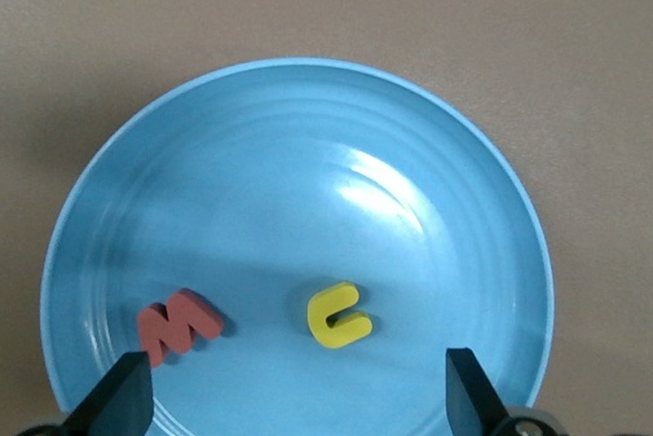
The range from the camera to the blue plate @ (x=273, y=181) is 21 centimeters.
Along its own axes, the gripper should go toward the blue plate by 1 centimeter to the left and 5 centimeters up.
